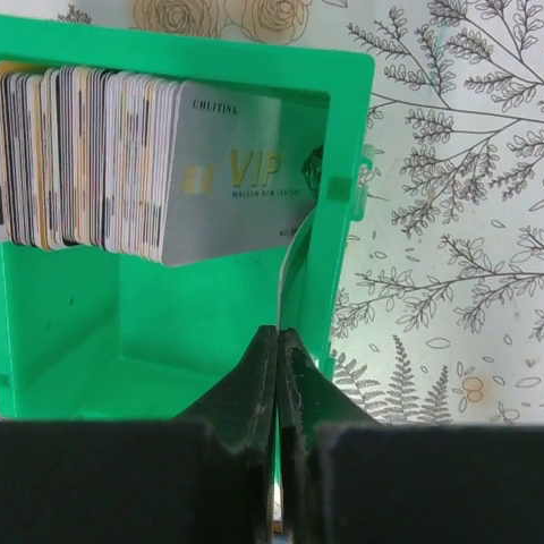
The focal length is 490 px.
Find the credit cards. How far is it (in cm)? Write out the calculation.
Position in the image: (81, 160)
Edges: (132, 255), (156, 77)
Size in pixels = √((156 - 132)² + (255 - 77)²) = 180 px
Actual size ≈ 5.3 cm
Distance from the camera = focal length · actual size / size in pixels = 490 · 5.3 / 180 = 14.4 cm
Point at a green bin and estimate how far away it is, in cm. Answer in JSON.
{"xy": [136, 340], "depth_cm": 24.5}
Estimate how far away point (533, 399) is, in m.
0.228
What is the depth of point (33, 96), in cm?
14.1
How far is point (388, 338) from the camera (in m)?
0.231
